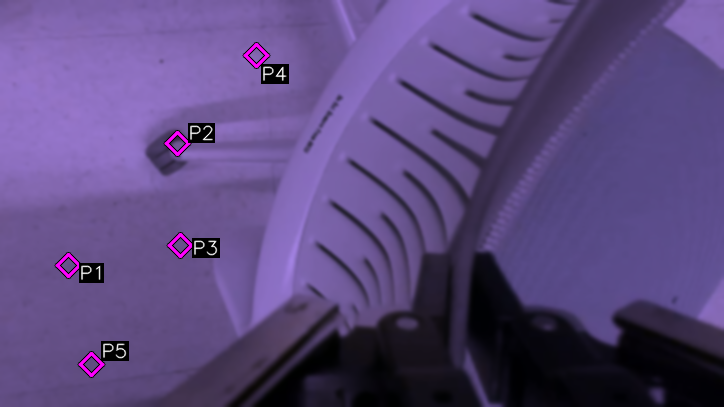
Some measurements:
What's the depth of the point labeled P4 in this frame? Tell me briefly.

About 1082mm.

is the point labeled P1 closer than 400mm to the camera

no

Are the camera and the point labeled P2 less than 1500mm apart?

yes

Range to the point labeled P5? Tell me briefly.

Looks like 1156mm.

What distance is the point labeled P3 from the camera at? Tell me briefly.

Somewhere near 1136mm.

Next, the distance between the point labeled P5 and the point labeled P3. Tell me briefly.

Around 277mm.

